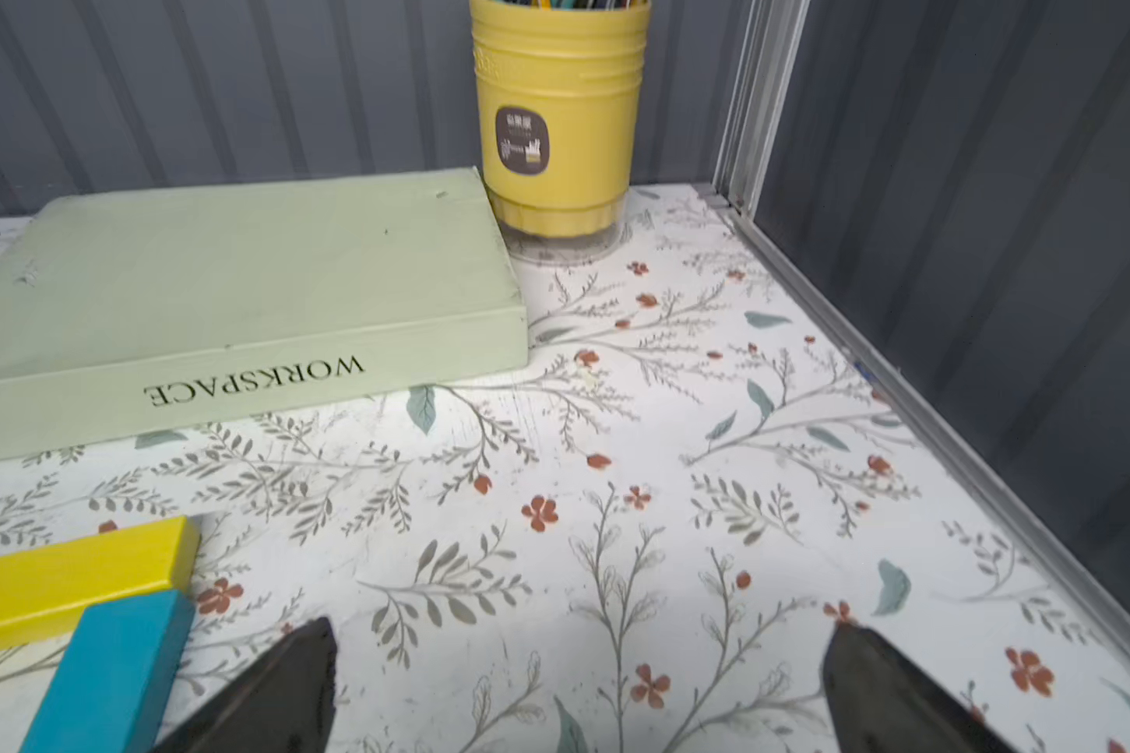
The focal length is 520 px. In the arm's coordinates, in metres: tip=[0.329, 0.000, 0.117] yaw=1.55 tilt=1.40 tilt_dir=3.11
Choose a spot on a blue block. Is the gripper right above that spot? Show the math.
Blue block: at (93, 727)
Spot straight below the gripper: below the picture
Error right in the picture: about -0.143 m
Error up in the picture: about 0.018 m
Picture right, in the arm's axes = (cos(yaw), sin(yaw)) = (cos(1.55), sin(1.55)) = (0.021, 1.000)
Picture up, in the arm's axes = (-sin(yaw), cos(yaw)) = (-1.000, 0.021)
Move = error right * picture right + error up * picture up = -0.143 * (0.021, 1.000) + 0.018 * (-1.000, 0.021) = (-0.021, -0.143) m
New position = tip + move = (0.329, 0.000) + (-0.021, -0.143) = (0.308, -0.143) m
Length of the move = sqrt((-0.021)^2 + (-0.143)^2) = 0.145 m
Lined up (within 0.02 m)? 0.145 >= 0.02, so no
